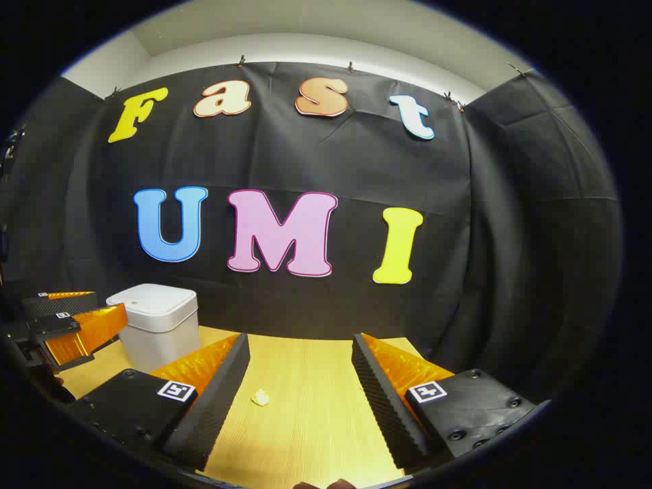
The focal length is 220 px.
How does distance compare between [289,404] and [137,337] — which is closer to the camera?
[137,337]

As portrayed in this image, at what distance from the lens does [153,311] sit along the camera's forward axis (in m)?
0.345

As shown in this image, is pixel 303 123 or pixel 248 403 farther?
pixel 303 123

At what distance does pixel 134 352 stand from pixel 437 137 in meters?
1.410

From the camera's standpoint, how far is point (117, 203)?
58.1 centimetres

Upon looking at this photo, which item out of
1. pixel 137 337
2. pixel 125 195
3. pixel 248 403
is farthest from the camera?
pixel 125 195

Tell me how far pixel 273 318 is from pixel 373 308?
396mm

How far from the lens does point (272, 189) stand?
705 mm

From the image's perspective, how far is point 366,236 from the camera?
2.519ft

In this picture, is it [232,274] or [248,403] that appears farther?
[232,274]

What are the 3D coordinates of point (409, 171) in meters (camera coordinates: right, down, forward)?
(0.336, -0.322, 0.770)

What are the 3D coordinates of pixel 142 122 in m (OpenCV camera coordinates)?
(-0.762, -0.629, 0.536)

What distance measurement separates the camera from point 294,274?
2.472ft

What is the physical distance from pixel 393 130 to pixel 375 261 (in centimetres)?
60.5

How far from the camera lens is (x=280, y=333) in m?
0.797

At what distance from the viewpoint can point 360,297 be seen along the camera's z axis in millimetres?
799

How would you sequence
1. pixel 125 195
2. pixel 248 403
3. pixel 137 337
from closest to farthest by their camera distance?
1. pixel 137 337
2. pixel 248 403
3. pixel 125 195

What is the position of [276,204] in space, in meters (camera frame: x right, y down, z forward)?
(-0.165, -0.155, 0.714)

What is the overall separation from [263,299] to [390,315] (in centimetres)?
51.9

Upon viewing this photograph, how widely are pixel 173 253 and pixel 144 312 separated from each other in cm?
40.5

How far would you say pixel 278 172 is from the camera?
70.0 centimetres

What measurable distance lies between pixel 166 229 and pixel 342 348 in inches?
33.63

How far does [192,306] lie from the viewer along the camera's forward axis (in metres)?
0.481
